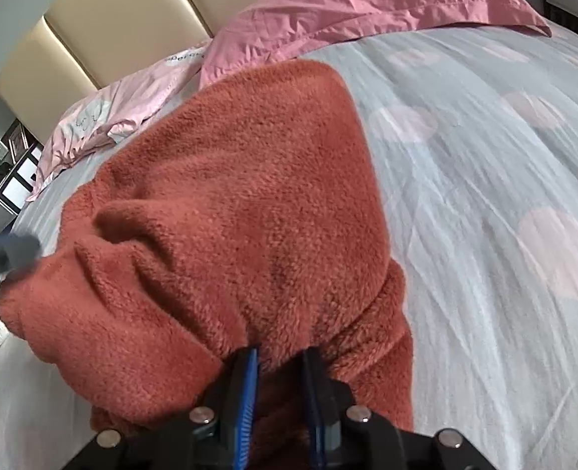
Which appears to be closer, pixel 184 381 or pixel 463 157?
pixel 184 381

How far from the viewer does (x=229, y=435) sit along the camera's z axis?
64 mm

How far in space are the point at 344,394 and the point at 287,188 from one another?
3.27 inches

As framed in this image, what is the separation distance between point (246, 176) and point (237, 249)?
0.034 m

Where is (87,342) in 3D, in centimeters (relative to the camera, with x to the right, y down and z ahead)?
(-7.2, 3.6, 8.8)

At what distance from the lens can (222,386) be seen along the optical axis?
86 mm

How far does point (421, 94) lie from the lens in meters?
0.293

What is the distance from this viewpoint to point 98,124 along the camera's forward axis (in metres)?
0.709

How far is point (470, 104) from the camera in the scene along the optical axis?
0.846 feet

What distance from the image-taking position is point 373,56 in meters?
0.399

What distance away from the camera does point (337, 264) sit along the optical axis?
0.394ft

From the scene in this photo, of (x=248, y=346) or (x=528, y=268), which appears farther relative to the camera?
(x=528, y=268)

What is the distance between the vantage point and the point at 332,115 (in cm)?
15.4

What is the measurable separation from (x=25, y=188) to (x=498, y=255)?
5.014 ft

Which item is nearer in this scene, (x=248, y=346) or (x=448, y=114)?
(x=248, y=346)

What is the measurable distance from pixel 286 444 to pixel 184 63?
0.859 meters

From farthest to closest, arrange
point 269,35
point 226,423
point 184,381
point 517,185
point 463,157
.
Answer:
point 269,35
point 463,157
point 517,185
point 184,381
point 226,423

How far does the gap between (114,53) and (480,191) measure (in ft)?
3.648

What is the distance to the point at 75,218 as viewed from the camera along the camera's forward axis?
16.9 cm

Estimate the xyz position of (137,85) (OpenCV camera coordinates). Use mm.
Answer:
(-404, -424, 702)

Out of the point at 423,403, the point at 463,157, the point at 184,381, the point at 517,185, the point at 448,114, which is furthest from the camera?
the point at 448,114

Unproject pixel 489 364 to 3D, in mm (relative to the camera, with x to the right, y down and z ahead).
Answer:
(108, 64, 127)

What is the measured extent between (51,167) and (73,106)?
29.4 centimetres
